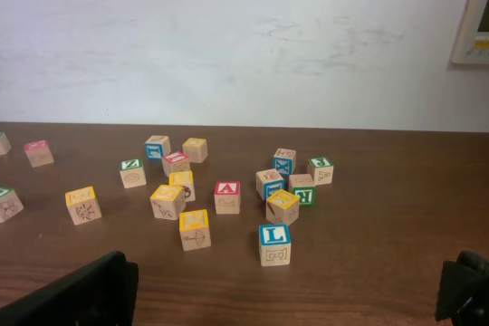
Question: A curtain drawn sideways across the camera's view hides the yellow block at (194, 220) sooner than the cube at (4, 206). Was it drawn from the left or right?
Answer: right

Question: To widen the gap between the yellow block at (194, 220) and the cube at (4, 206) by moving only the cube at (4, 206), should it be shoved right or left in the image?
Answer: left

